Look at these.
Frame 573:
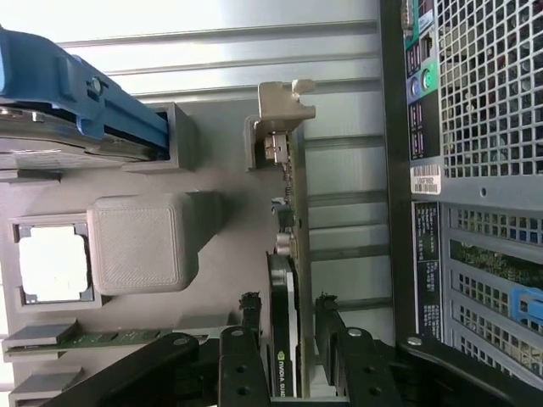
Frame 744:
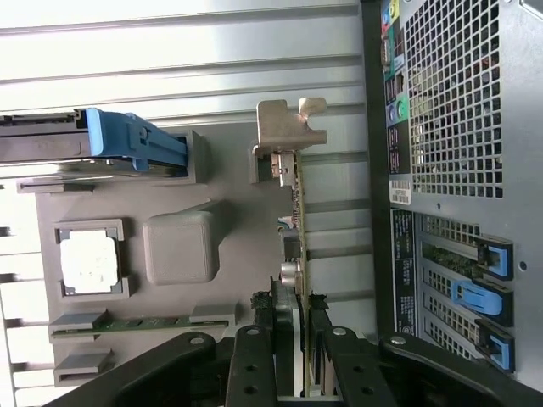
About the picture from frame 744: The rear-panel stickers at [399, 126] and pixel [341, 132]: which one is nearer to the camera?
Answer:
rear-panel stickers at [399, 126]
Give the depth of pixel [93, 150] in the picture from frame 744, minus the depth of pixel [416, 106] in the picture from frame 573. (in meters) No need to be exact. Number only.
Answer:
-0.09
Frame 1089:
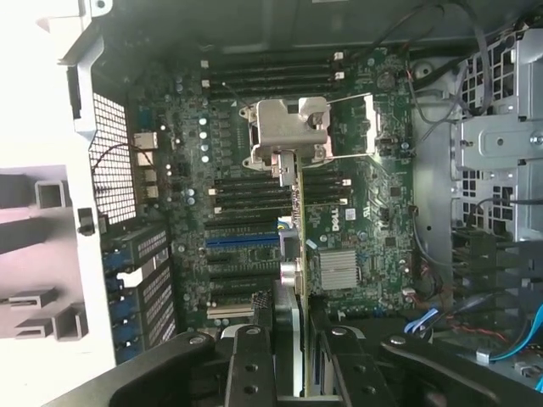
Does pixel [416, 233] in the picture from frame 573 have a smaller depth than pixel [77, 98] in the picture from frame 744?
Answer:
yes
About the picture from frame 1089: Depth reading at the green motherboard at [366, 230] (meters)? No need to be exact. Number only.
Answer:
0.39
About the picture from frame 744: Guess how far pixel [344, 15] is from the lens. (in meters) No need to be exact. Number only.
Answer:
0.27
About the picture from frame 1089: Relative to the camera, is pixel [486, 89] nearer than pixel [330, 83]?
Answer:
yes
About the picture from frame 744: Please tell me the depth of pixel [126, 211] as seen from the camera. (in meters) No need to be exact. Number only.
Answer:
0.27
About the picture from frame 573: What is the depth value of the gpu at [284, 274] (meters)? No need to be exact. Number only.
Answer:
0.17
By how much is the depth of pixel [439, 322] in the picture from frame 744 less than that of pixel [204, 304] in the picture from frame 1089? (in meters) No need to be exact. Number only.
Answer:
0.15
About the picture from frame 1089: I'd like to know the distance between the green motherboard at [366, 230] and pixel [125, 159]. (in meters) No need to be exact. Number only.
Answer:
0.27
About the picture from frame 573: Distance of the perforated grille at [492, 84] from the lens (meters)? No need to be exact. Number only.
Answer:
0.14
